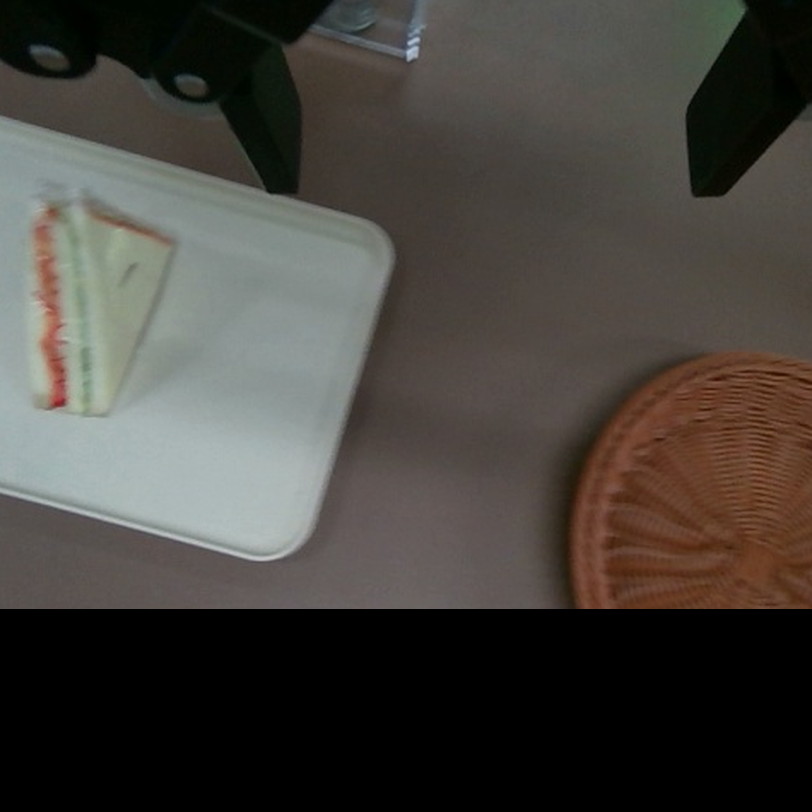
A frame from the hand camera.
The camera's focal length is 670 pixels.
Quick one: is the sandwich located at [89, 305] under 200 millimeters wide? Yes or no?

yes

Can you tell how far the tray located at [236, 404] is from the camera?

about 471 millimeters

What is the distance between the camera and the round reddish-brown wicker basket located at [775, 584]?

about 480 millimeters

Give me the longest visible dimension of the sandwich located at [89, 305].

about 152 millimeters

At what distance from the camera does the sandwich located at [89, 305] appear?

about 476 millimeters

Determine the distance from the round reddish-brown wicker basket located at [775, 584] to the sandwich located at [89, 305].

about 536 millimeters

